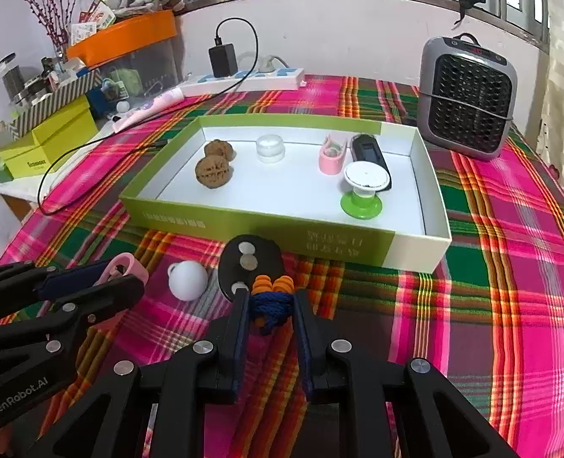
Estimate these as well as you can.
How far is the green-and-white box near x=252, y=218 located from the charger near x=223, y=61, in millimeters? 415 millimeters
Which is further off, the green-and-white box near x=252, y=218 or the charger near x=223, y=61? the charger
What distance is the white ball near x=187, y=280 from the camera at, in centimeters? 14.3 centimeters
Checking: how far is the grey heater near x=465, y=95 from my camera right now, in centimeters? 19.7 centimeters
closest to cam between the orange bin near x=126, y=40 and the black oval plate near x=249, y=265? the black oval plate
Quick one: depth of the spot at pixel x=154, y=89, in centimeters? 51.0 centimeters
